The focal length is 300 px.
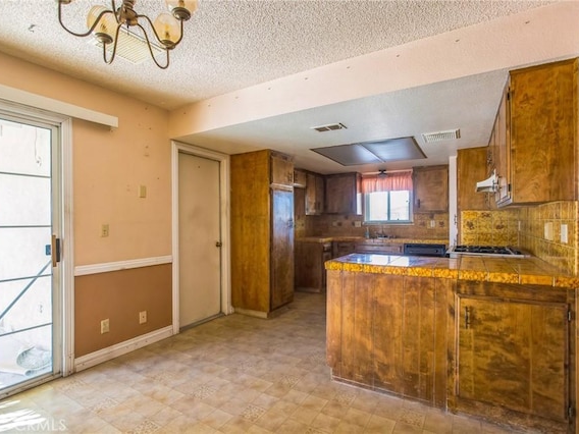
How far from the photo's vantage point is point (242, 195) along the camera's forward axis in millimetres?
4140

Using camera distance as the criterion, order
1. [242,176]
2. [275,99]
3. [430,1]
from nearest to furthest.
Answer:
[430,1]
[275,99]
[242,176]

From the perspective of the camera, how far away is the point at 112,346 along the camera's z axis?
9.44 ft

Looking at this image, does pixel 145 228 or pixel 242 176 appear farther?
pixel 242 176

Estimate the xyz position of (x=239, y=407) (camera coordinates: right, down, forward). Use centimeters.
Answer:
(-34, 130, 208)

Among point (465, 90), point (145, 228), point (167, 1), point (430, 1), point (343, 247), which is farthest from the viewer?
point (343, 247)

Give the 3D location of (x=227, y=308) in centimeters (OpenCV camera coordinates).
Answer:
(-83, 124, 416)

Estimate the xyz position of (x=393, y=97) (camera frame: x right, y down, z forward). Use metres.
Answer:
(0.77, -0.88, 2.22)

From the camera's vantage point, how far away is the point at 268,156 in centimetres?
395

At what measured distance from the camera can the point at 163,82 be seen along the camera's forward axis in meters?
2.71

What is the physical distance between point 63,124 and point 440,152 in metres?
4.13

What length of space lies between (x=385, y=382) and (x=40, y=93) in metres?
3.43

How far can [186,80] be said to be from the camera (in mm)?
2680

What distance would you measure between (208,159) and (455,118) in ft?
9.47

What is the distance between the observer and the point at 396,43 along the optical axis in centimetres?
206

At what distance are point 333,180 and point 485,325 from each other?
14.6ft

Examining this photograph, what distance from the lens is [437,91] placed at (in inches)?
82.8

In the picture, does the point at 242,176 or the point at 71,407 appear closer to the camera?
the point at 71,407

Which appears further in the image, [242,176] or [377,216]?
[377,216]

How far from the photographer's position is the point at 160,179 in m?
3.34

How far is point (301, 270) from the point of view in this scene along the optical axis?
545cm

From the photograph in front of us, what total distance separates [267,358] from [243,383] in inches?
18.4

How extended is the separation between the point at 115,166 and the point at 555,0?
3.45 meters
